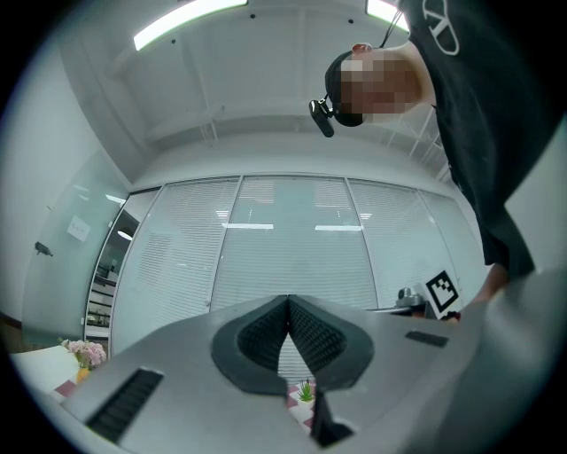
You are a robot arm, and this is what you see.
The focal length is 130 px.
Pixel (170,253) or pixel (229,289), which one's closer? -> pixel (229,289)
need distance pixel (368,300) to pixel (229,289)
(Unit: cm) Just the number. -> 91.2
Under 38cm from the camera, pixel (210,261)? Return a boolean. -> false
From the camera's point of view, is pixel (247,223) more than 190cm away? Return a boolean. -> false
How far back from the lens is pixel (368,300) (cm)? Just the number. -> 73.1
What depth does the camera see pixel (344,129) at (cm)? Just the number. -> 182.0
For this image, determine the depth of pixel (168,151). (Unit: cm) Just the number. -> 185.4
